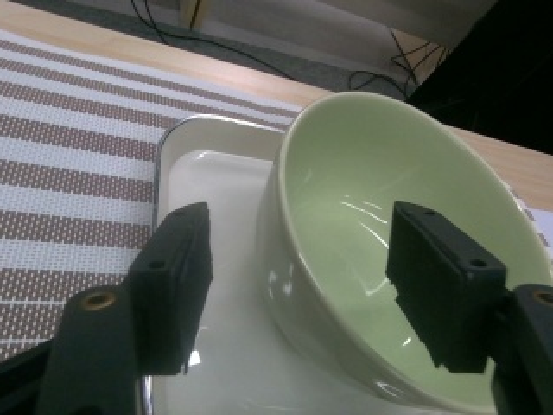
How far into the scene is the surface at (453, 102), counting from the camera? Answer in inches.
51.3 inches or so.
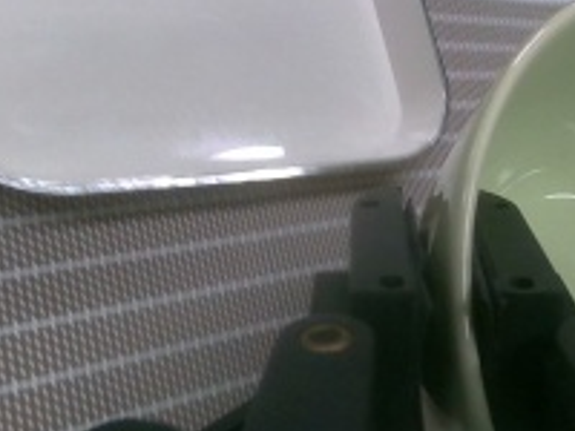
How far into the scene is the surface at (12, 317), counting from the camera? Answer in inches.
5.9 inches or so.
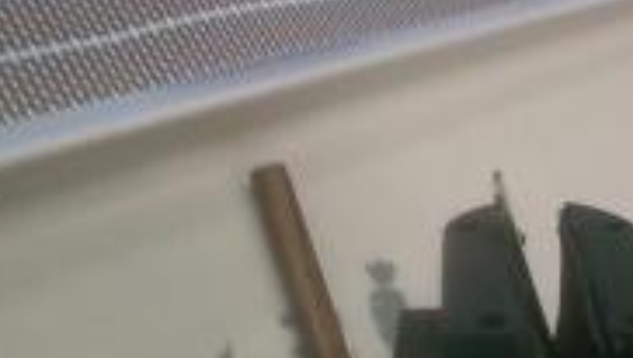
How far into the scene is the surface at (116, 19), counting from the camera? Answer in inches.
6.3 inches or so.
